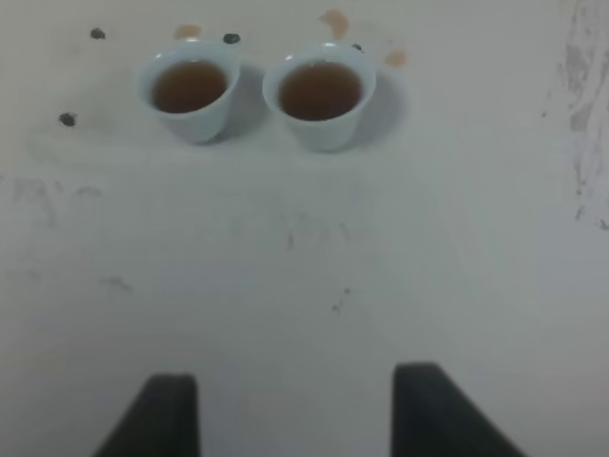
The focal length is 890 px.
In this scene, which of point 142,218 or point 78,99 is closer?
point 142,218

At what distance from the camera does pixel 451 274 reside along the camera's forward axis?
0.422 metres

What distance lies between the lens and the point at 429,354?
0.399 meters

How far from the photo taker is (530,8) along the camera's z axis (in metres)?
0.522

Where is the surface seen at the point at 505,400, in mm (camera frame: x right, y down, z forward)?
(83, 71, 383)

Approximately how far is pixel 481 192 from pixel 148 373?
185 millimetres

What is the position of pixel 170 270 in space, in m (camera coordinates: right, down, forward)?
(-0.067, 0.021, 0.440)

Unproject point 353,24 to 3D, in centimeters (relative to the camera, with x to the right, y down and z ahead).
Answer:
(2.9, -12.3, 53.2)

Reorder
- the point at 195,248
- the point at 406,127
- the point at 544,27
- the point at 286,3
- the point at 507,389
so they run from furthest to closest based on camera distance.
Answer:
the point at 286,3
the point at 544,27
the point at 406,127
the point at 195,248
the point at 507,389

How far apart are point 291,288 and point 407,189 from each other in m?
0.081

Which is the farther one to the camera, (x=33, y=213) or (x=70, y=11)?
(x=70, y=11)

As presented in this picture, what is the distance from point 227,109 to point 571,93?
0.598 feet

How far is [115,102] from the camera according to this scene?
51.5 cm

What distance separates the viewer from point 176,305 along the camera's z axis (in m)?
0.428

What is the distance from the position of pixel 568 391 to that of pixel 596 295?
5.0 cm

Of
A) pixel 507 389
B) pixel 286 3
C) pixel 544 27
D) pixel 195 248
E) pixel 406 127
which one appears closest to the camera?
pixel 507 389

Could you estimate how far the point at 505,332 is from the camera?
402mm

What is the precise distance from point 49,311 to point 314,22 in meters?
0.236

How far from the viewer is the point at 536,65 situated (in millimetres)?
495

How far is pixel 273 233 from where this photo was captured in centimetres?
44.7

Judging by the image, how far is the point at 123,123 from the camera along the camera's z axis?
504mm

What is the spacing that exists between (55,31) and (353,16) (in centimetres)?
19.1

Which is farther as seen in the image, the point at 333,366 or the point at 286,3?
the point at 286,3
